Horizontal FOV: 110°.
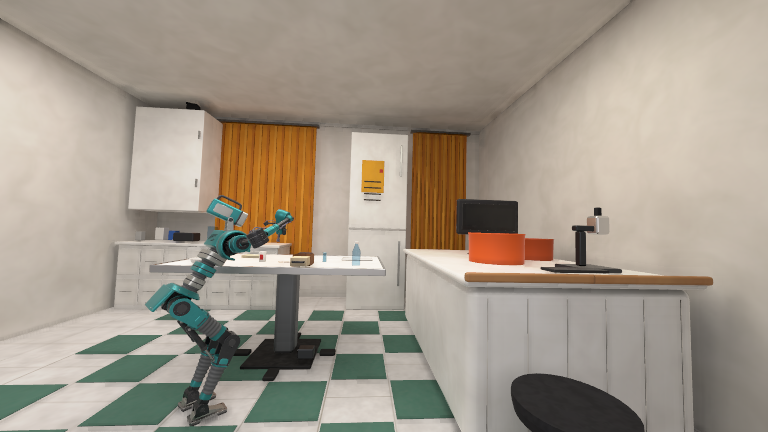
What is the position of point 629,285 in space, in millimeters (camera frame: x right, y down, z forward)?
(1342, 380, 1488)

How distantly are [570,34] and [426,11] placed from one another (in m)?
1.380

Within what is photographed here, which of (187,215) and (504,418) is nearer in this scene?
(504,418)

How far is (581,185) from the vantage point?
2.581m

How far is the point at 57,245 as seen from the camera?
3031 mm

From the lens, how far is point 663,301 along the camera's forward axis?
1.540 m

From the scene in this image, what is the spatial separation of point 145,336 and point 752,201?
4746mm

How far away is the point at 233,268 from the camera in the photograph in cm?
199.4

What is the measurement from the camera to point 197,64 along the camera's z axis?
3.139 m

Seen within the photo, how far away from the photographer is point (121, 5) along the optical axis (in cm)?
232.0

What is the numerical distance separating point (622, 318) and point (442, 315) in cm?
101.2

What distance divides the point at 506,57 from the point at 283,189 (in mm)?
3591

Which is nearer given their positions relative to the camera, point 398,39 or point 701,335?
point 701,335

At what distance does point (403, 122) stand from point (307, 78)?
5.947 ft

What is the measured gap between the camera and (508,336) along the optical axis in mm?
1464

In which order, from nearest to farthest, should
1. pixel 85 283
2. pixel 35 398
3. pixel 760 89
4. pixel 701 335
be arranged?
pixel 760 89 < pixel 701 335 < pixel 35 398 < pixel 85 283

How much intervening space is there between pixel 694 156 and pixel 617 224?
2.197ft

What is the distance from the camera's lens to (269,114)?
4.471 metres

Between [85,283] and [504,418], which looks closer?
[504,418]

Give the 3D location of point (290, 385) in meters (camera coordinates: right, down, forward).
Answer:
(-0.677, 1.228, 1.972)

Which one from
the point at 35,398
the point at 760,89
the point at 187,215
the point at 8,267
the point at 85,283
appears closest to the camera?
the point at 760,89

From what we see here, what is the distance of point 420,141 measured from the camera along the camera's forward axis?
4.685 meters

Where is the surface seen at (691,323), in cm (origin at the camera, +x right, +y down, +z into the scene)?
(190.7, 66.7, 168.8)
